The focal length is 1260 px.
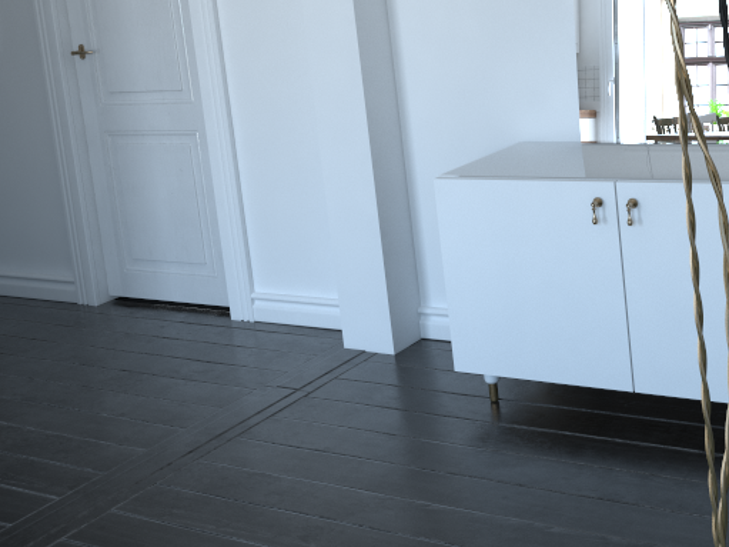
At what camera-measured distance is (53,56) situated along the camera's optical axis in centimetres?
544

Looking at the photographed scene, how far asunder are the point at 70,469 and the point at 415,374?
116 cm

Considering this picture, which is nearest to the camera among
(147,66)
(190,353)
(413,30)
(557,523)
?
(557,523)

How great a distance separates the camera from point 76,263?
18.7 ft

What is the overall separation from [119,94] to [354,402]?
198 centimetres

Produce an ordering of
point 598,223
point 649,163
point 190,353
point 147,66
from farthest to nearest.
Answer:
point 649,163 → point 147,66 → point 190,353 → point 598,223

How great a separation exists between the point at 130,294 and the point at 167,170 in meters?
0.66

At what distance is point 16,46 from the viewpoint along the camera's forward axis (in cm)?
560

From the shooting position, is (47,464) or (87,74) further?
(87,74)

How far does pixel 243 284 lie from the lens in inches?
203

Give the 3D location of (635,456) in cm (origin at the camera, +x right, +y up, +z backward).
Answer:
(74, -49, -350)

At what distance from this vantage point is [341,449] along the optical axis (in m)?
3.81

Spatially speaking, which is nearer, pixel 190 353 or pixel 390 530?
pixel 390 530

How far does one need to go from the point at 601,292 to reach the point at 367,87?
1.22 m

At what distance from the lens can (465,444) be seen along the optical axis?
3.72 meters

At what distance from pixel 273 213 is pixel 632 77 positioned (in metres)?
1.67

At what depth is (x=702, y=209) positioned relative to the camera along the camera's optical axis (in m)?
3.33

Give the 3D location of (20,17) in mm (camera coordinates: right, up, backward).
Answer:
(-1524, 1131, -5536)

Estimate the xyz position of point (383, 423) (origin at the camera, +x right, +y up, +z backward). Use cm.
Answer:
(6, -45, -396)

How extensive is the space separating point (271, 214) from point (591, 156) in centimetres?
266

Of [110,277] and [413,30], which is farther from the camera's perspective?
[110,277]

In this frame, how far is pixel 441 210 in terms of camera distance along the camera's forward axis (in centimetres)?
383

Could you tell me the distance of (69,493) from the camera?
3.76 m
